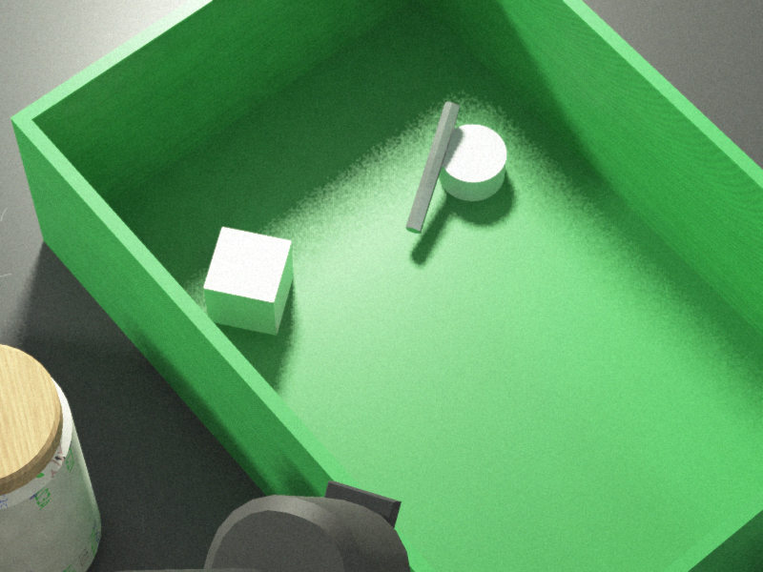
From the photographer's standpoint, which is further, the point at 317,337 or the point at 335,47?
the point at 335,47

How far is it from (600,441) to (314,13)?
0.907 ft

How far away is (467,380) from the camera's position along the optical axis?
3.732 ft

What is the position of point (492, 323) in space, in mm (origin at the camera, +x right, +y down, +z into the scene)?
(58, 20, 1153)

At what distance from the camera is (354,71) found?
1.228m

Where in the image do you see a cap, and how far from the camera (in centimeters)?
[473,163], 117.6 centimeters

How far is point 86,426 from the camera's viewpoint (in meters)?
1.128

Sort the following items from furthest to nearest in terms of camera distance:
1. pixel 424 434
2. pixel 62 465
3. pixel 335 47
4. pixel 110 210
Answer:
pixel 335 47, pixel 424 434, pixel 110 210, pixel 62 465

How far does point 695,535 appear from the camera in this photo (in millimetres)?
1097

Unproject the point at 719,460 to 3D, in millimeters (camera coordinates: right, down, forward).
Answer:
(170, 88, 1116)

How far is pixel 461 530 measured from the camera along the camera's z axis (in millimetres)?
1098

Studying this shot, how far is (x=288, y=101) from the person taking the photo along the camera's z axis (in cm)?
121.9

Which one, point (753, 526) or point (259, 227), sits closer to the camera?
point (753, 526)

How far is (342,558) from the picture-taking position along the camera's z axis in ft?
2.087

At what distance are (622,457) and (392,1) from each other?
296mm

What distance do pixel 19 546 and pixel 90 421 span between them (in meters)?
0.128

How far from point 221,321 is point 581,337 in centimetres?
18.7

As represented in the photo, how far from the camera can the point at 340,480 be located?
98.4cm
